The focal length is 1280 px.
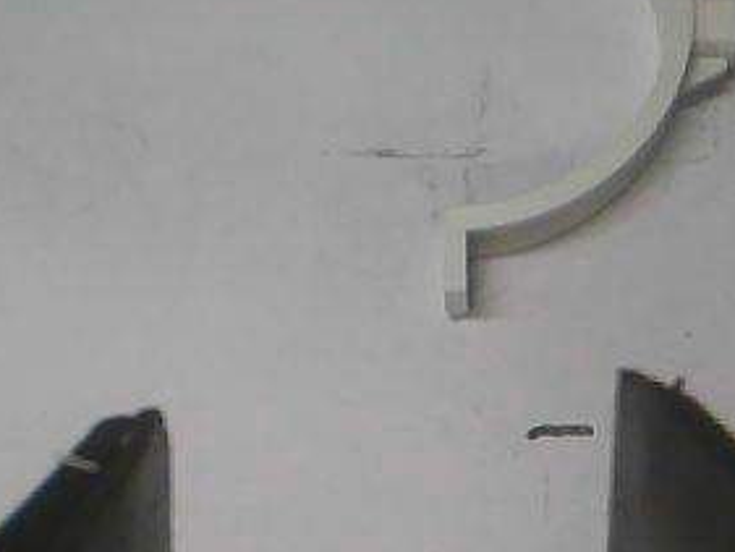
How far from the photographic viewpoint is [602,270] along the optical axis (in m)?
0.32

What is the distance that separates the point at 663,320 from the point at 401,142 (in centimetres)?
8.0

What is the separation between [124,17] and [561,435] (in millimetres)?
163

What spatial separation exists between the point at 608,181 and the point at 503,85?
46 mm

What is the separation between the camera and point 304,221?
1.081 ft

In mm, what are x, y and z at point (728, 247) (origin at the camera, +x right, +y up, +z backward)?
(89, 7, -318)

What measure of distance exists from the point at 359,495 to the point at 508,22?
0.13 m

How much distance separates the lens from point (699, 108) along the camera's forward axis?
330 mm

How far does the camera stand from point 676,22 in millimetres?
320

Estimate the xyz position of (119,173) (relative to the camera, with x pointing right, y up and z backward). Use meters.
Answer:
(-0.065, 0.027, -0.338)

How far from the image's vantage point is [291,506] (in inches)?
12.07

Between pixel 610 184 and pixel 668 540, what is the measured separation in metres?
0.22

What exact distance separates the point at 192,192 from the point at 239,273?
2.6cm

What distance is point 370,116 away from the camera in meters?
0.34

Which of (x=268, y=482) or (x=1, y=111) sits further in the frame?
(x=1, y=111)

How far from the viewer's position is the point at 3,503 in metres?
0.31

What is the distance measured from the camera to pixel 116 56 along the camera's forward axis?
34.9 centimetres

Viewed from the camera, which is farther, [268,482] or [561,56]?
[561,56]

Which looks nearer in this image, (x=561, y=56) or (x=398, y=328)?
(x=398, y=328)

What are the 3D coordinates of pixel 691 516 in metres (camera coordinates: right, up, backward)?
(0.023, -0.017, -0.093)

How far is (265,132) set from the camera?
1.110 feet
